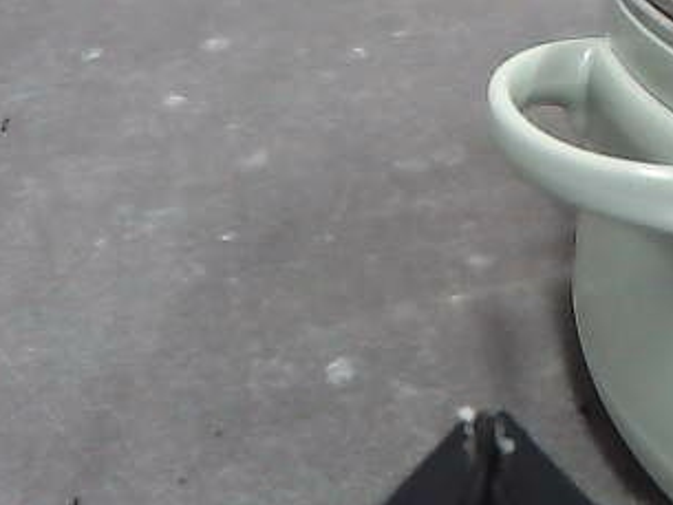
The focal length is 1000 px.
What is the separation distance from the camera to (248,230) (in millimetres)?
400

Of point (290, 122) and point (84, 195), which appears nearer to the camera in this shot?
point (84, 195)

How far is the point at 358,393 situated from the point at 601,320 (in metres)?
0.091

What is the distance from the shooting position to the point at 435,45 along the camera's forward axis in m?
0.539

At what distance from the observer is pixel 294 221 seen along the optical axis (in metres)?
0.401

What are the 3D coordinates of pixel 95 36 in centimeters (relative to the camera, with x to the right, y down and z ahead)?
(-13.3, -12.2, 59.0)

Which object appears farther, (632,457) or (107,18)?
(107,18)

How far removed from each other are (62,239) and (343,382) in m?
0.147

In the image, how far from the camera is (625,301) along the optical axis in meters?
0.229

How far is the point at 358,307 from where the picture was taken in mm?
349

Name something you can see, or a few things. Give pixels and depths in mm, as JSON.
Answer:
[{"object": "counter", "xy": [98, 201], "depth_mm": 431}]

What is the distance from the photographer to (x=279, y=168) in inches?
17.33

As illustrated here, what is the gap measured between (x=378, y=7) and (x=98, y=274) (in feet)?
0.928

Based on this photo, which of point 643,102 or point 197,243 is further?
point 197,243

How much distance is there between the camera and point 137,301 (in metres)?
0.367

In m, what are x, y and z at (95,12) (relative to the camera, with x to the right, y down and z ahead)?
(-0.140, -0.143, 0.621)

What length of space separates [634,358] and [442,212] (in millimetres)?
170

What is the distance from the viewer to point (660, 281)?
0.687ft
